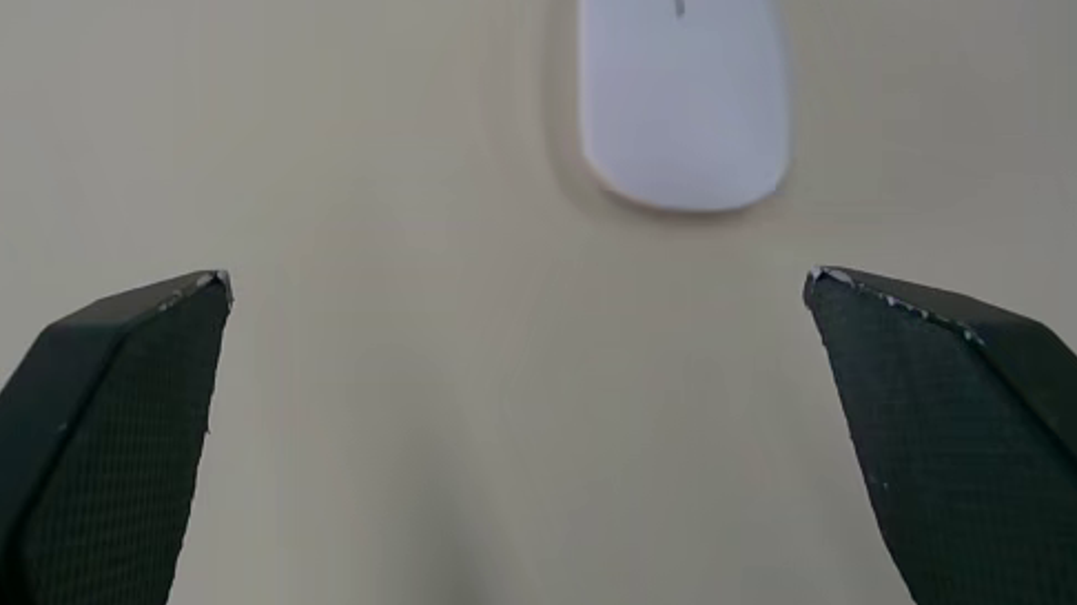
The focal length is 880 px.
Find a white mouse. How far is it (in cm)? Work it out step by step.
Location: (683, 67)
Edge pixels: (579, 74), (790, 74)
Span in pixels = 790 - 579 = 211 px
Real span ~ 5.9 cm
Distance from the camera = focal length * real span / span in pixels = 880 * 5.9 / 211 = 24.6 cm
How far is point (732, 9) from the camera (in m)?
0.266
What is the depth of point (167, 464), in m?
0.079
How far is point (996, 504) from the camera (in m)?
0.068
